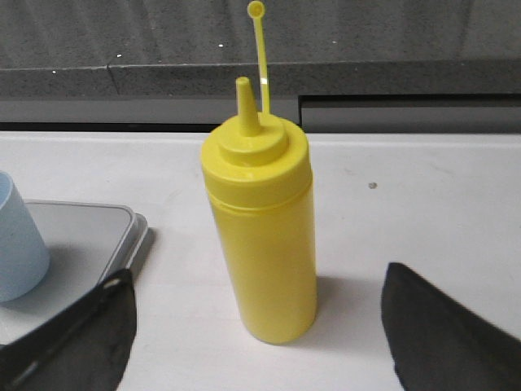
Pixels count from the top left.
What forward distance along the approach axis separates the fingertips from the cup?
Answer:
~0.159 m
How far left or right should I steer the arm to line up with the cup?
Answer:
0.173 m left
